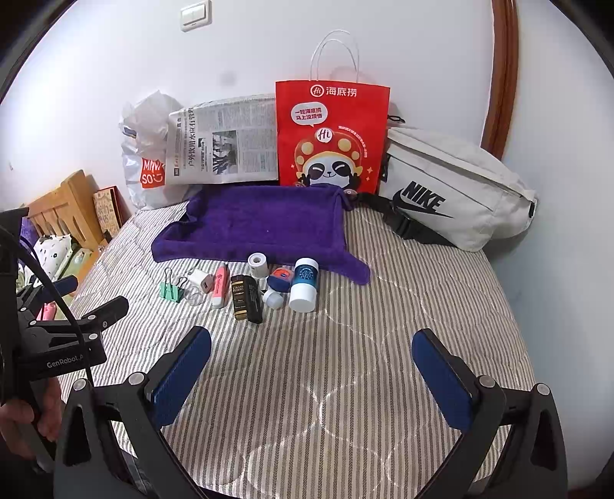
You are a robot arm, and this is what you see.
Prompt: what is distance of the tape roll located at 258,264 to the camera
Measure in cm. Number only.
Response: 35.2

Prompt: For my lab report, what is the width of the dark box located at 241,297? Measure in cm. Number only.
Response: 4.2

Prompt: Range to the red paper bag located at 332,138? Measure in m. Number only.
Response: 0.441

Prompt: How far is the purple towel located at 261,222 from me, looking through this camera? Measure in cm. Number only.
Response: 46.7

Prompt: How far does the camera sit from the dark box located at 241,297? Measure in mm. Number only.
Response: 332

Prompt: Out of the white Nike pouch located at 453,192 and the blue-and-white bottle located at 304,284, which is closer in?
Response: blue-and-white bottle

